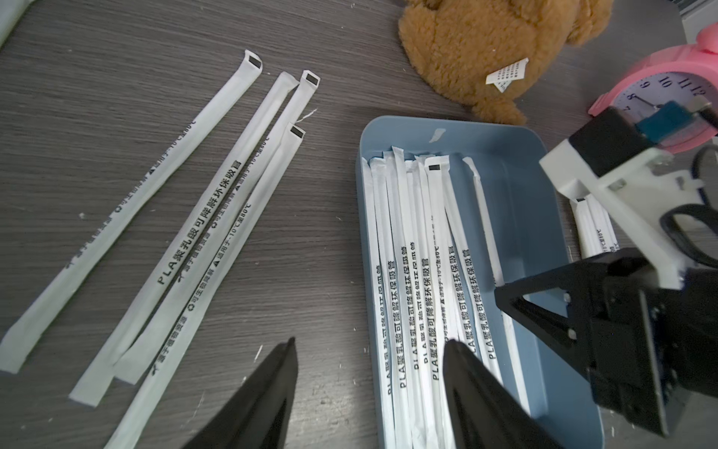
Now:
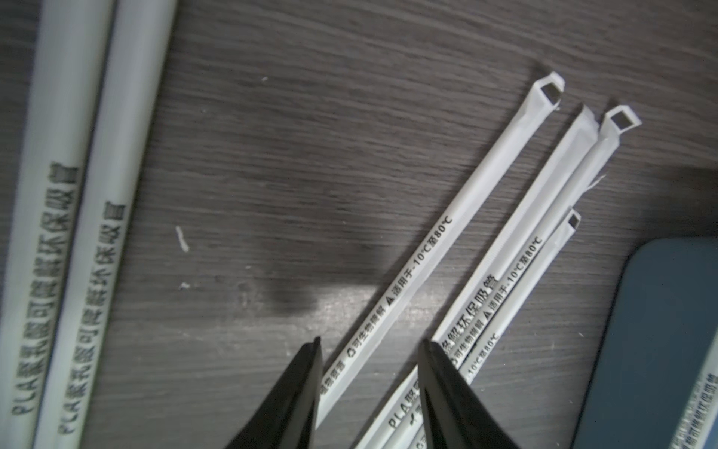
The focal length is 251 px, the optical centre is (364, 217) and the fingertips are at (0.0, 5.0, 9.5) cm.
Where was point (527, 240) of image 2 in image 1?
[260, 140]
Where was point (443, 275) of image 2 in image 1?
[203, 165]
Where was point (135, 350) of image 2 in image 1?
out of view
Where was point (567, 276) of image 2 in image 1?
[310, 172]
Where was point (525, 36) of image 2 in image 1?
[236, 41]
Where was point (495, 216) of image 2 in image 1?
[238, 128]
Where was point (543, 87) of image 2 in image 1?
[249, 59]
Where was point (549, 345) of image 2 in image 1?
[312, 226]
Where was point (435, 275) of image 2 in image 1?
[195, 164]
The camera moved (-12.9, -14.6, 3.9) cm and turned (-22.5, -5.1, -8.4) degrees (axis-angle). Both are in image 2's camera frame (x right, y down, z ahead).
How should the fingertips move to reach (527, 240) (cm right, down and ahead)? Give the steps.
In image 1: (260, 140)
Lens distortion: small
Without the rotation = (260, 140) rotated by (22.5, 5.1, 8.4) degrees = (286, -2)
Disparity in y = -2 - 240 = -242 px
Pixels from centre = -2 - 217 = -219 px
Depth = (focal length * move down - pixels from centre * move ahead) / disparity = (251 * (-14.6) - (-219) * 3.9) / (-242) = (-3664.6 - (-854.1)) / (-242) = -2810.5 / (-242) = 11.6 cm
Right of the camera = (x - centre x) * depth / focal length = (527 - 364) * 11.6 / 251 = 7.5 cm
Down from the camera = (y - centre y) * depth / focal length = (240 - 217) * 11.6 / 251 = 1.1 cm
Offset = (right, down, depth) - fingertips = (7.5, 1.1, 11.6) - (0.0, 5.0, 9.5) = (7.5, -3.9, 2.1) cm
Is that point where the fingertips would close? no
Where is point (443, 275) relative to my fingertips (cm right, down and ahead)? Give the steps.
In image 1: (203, 165)
Lens distortion: small
Without the rotation = (203, 165) rotated by (22.5, 5.1, 8.4) degrees = (223, 26)
Disparity in y = 26 - 275 = -249 px
Pixels from centre = 26 - 217 = -191 px
Depth = (focal length * move down - pixels from centre * move ahead) / disparity = (251 * (-14.6) - (-191) * 3.9) / (-249) = (-3664.6 - (-744.9)) / (-249) = -2919.7 / (-249) = 11.7 cm
Right of the camera = (x - centre x) * depth / focal length = (443 - 364) * 11.7 / 251 = 3.7 cm
Down from the camera = (y - centre y) * depth / focal length = (275 - 217) * 11.7 / 251 = 2.7 cm
Offset = (right, down, depth) - fingertips = (3.7, 2.7, 11.7) - (0.0, 5.0, 9.5) = (3.7, -2.3, 2.2) cm
Is that point where the fingertips would close? no
